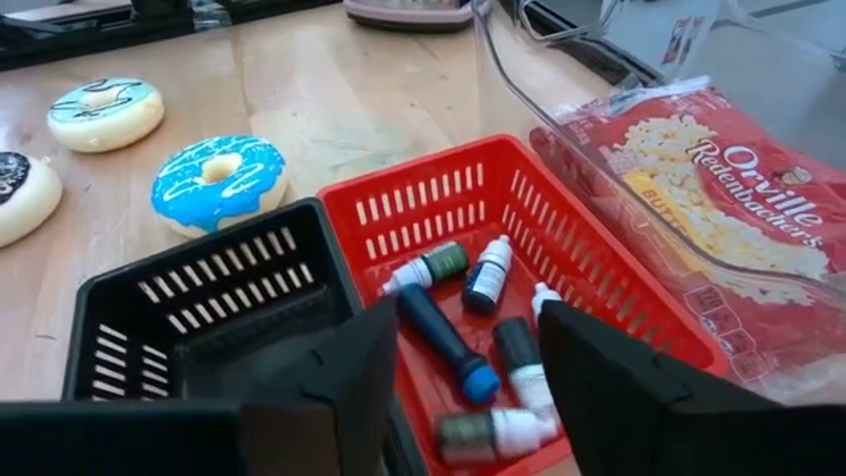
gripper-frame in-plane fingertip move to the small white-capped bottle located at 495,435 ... right 1.8 centimeters and down 7.9 centimeters
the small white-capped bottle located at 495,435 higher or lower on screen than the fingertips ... lower
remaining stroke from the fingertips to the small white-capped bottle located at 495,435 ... 3.8 centimeters
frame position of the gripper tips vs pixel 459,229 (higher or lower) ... lower
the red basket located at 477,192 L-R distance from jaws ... right 2.0 centimeters
